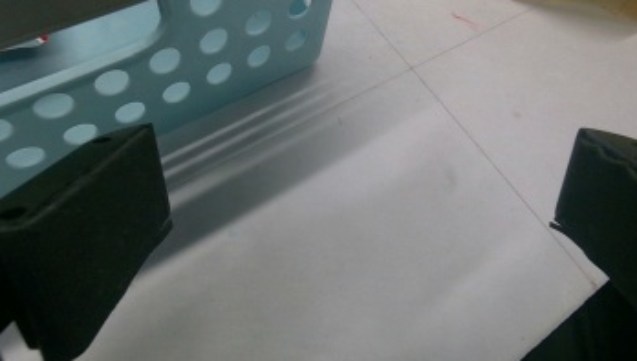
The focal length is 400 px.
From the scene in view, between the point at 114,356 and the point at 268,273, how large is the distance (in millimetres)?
49

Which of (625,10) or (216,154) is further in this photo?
(625,10)

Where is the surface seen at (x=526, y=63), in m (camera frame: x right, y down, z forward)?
(0.095, -0.053, 0.176)

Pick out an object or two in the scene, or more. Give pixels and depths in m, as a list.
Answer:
- basket wall (156, 57): 0.110 m

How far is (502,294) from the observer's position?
13.2 cm

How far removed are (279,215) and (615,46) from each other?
18.3 centimetres

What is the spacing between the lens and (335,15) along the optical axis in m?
0.177

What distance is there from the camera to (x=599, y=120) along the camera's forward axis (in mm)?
166

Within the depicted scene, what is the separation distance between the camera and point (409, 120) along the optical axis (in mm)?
158

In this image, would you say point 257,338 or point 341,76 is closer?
point 257,338

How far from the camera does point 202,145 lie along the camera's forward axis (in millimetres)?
146

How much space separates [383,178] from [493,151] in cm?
4.7

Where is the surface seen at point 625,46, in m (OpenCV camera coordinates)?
(0.150, -0.066, 0.186)

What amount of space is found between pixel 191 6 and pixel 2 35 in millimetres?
44

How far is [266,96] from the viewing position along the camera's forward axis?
0.156 meters

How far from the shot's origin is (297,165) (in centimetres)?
14.5

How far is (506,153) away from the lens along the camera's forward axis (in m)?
0.155

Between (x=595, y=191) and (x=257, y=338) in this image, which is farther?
(x=257, y=338)
